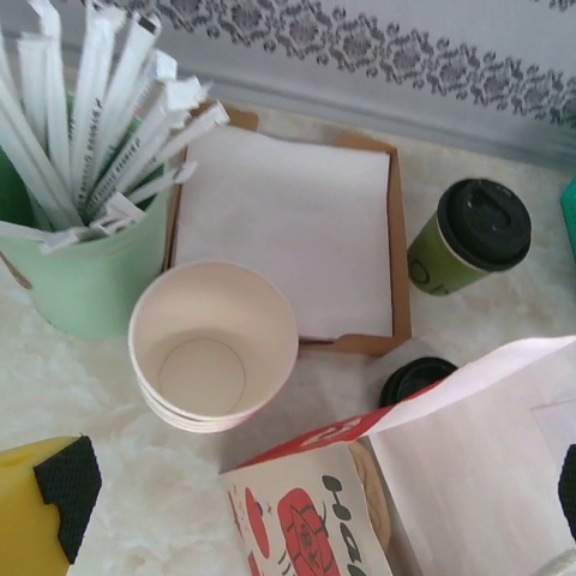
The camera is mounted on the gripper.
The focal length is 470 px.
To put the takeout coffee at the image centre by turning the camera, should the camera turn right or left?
right
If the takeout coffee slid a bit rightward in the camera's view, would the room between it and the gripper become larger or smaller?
larger
